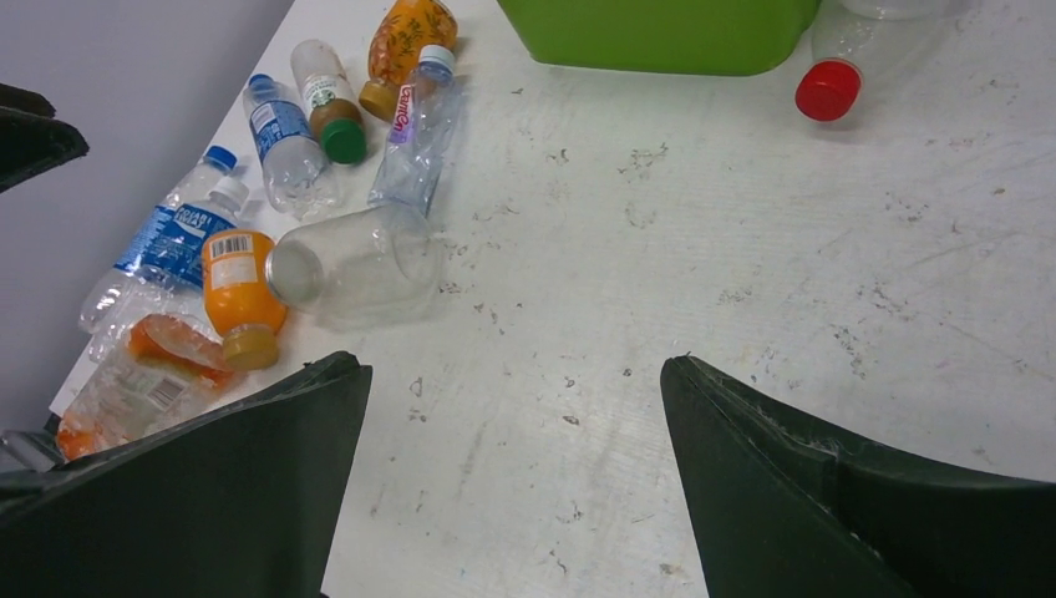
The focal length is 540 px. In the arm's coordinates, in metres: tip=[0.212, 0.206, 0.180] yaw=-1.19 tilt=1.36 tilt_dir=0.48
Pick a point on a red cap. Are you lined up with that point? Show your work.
Red cap: pixel (829, 86)
Spot straight below the gripper: (658, 465)
Gap right in the image ≈ 0.129 m
Gap up in the image ≈ 0.192 m
Image right, in the arm's axes = (cos(yaw), sin(yaw)) = (cos(-1.19), sin(-1.19)) = (0.372, -0.928)
Image up, in the arm's axes = (-sin(yaw), cos(yaw)) = (0.928, 0.372)
Move = gap right * image right + gap up * image up = 0.129 * (0.372, -0.928) + 0.192 * (0.928, 0.372) = (0.226, -0.048) m
Target = tip + move = (0.212, 0.206) + (0.226, -0.048) = (0.438, 0.158) m
Length of the move = sqrt(0.226^2 + (-0.048)^2) = 0.231 m
Lined up (within 0.02 m)? 0.231 >= 0.02, so no
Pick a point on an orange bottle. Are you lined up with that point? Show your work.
Orange bottle: pixel (243, 308)
Spot straight below the gripper: (658, 465)
Gap right in the image ≈ -0.312 m
Gap up in the image ≈ 0.138 m
Image right, in the arm's axes = (cos(yaw), sin(yaw)) = (cos(-1.19), sin(-1.19)) = (0.372, -0.928)
Image up, in the arm's axes = (-sin(yaw), cos(yaw)) = (0.928, 0.372)
Move = gap right * image right + gap up * image up = -0.312 * (0.372, -0.928) + 0.138 * (0.928, 0.372) = (0.012, 0.341) m
Target = tip + move = (0.212, 0.206) + (0.012, 0.341) = (0.224, 0.547) m
Length of the move = sqrt(0.012^2 + 0.341^2) = 0.341 m
Lined up (within 0.02 m)? 0.341 >= 0.02, so no
